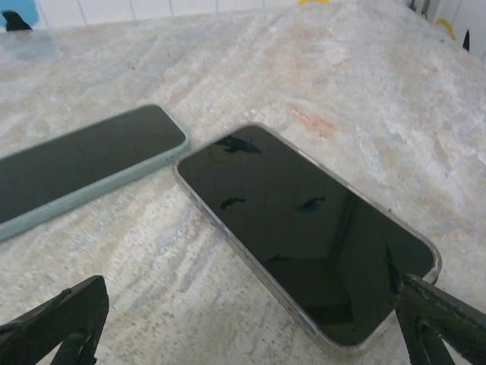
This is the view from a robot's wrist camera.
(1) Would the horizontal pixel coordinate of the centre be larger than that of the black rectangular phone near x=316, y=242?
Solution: no
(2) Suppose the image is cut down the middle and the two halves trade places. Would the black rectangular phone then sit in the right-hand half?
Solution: no
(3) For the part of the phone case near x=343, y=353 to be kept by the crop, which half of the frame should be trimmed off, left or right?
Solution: left
